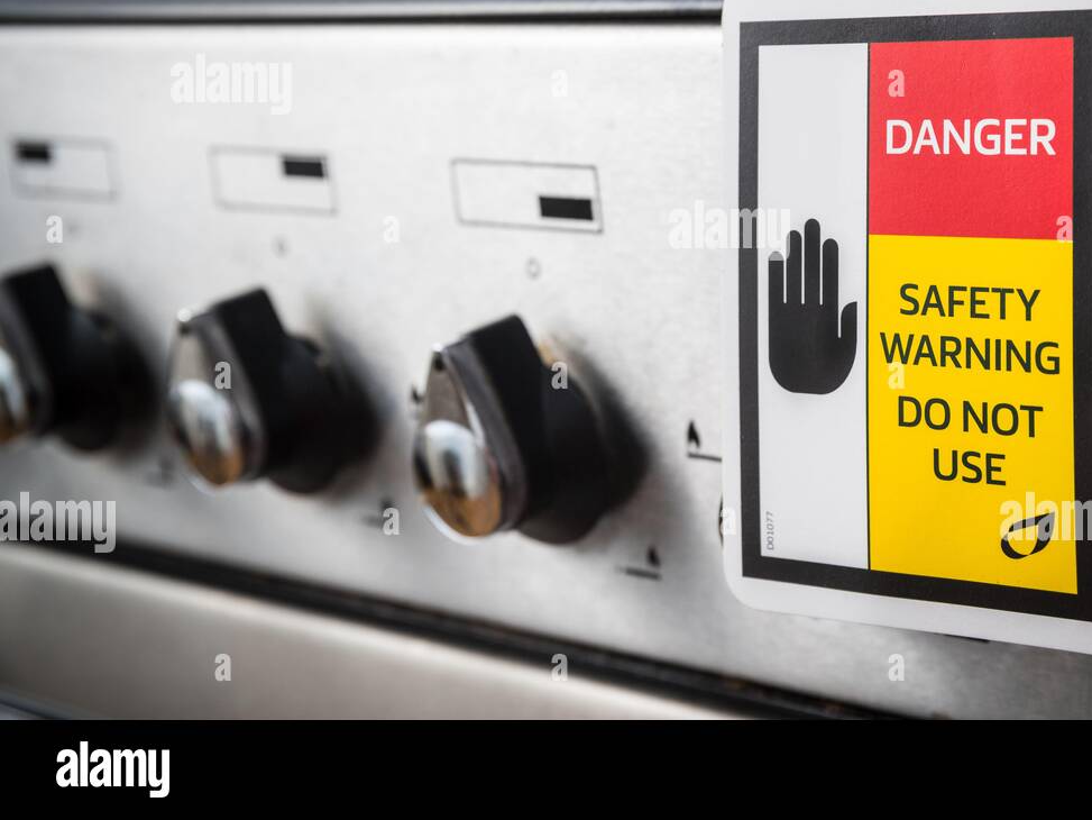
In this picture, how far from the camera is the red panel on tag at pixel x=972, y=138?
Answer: About 0.404 m
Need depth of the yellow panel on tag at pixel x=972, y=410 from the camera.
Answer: About 0.407 m
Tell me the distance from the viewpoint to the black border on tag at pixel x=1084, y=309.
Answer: About 0.392 m
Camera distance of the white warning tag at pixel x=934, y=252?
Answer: About 0.408 m
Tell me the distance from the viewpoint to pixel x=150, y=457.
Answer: About 0.591 m
